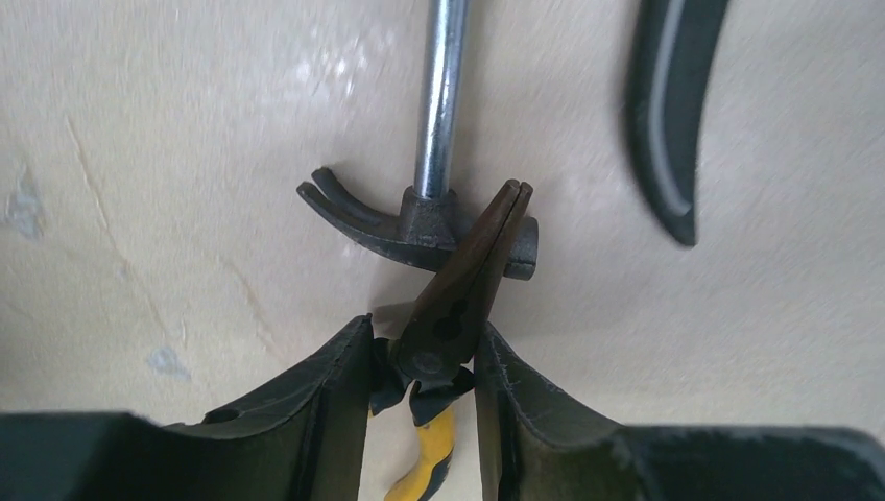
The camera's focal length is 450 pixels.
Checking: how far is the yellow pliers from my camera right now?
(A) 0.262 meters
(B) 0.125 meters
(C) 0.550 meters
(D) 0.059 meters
B
